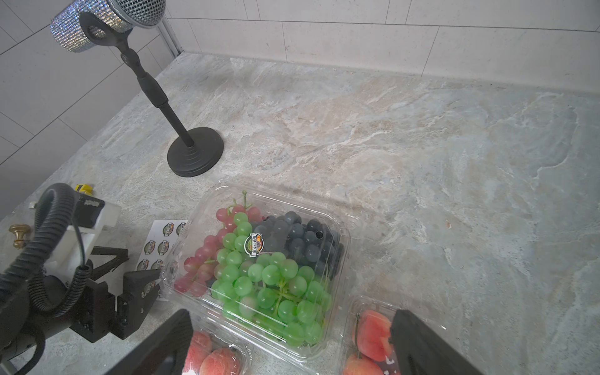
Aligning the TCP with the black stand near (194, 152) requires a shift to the left.
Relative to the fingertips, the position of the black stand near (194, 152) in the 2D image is higher.
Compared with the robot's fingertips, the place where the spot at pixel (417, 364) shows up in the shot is lower.
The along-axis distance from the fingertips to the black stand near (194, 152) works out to 34.4 centimeters.
